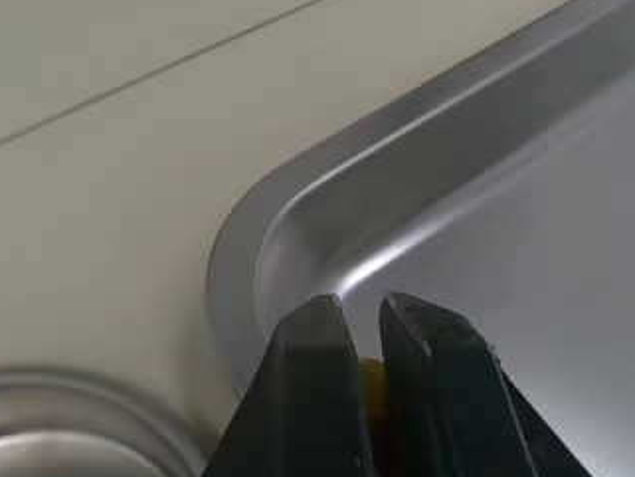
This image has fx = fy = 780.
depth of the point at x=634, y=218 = 22.8 centimetres
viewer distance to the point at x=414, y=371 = 7.9 centimetres
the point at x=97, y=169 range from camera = 23.8 centimetres
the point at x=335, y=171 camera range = 20.4 centimetres
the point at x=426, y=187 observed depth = 22.9 centimetres
